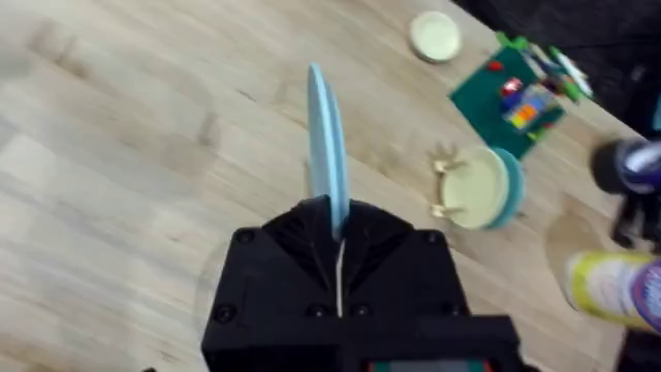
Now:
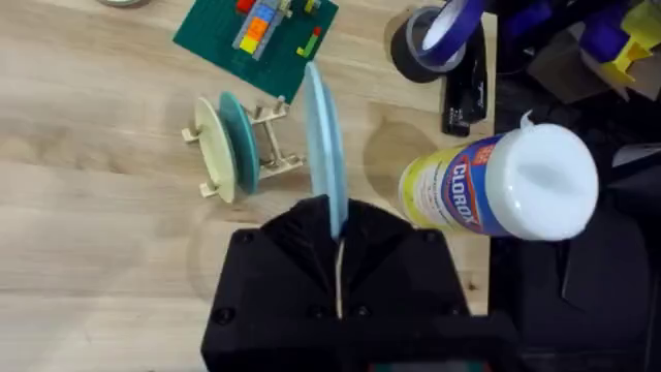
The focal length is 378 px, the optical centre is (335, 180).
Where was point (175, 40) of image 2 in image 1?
[448, 96]
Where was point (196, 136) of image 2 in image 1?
[445, 169]
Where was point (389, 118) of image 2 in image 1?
[574, 210]
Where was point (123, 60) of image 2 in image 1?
[413, 97]
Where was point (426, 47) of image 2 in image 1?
[630, 167]
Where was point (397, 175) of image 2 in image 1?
[565, 255]
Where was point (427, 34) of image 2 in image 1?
[631, 159]
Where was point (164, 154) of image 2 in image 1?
[416, 173]
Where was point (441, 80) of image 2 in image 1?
[622, 196]
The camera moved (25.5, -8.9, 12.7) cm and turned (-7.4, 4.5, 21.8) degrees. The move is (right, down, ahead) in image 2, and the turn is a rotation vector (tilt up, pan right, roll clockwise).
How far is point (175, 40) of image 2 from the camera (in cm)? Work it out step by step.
Match in image 1: (448, 96)
Lens distortion: small
Corrected for the turn = (448, 96) rotated by (7.4, -4.5, -21.8) degrees = (372, 14)
Disparity in x = 372 − 175 = 197 px
Pixels from centre = 372 − 335 = 37 px
Depth = (focal length × move right − pixels from centre × move ahead) ÷ disparity = (378 × 25.5 − 37 × 12.7) ÷ 197 = (9639 − 469.9) ÷ 197 = 9169.1 ÷ 197 = 46.5 cm
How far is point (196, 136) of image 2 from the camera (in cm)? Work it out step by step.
Match in image 1: (445, 169)
Lens distortion: small
Corrected for the turn = (445, 169) rotated by (7.4, -4.5, -21.8) degrees = (395, 87)
Disparity in x = 395 − 196 = 199 px
Pixels from centre = 395 − 335 = 60 px
Depth = (focal length × move right − pixels from centre × move ahead) ÷ disparity = (378 × 25.5 − 60 × 12.7) ÷ 199 = (9639 − 762) ÷ 199 = 8877 ÷ 199 = 44.6 cm
